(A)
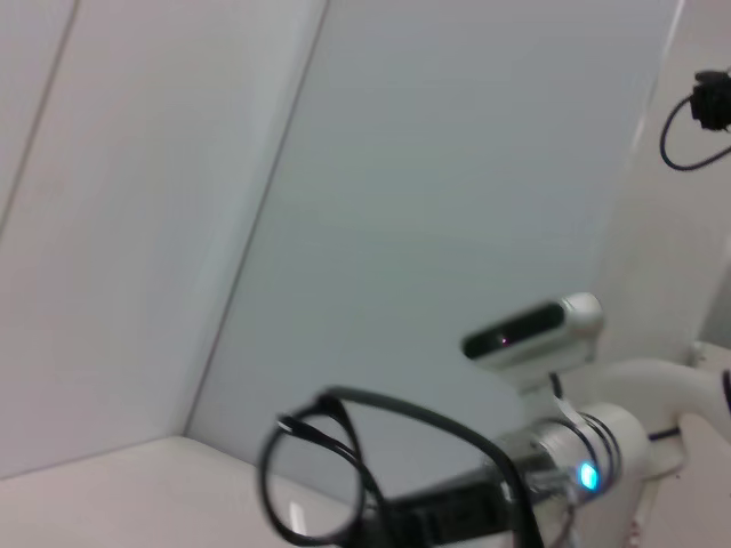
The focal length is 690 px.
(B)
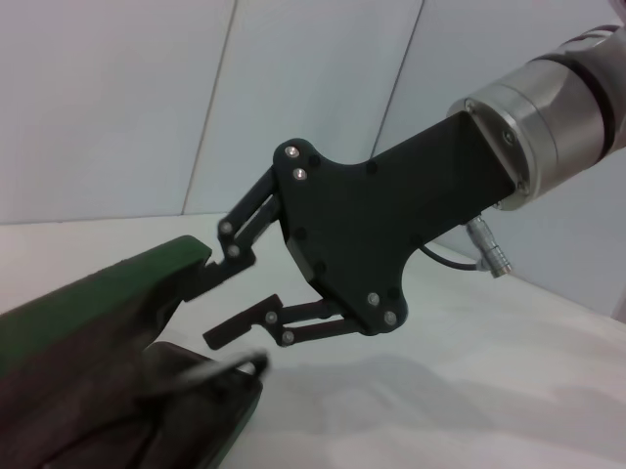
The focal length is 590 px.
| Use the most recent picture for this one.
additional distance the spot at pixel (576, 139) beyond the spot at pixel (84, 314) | 2.3 in |
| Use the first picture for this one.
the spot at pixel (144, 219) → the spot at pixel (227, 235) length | 6.6 in |
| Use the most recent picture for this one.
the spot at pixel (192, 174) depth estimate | 23.0 in |
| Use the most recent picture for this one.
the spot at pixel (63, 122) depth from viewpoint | 17.5 in |
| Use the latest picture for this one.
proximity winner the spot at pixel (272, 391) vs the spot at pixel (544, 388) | The spot at pixel (272, 391) |
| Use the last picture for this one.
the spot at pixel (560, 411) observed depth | 17.4 in |
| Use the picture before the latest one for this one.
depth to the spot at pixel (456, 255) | 30.1 in |
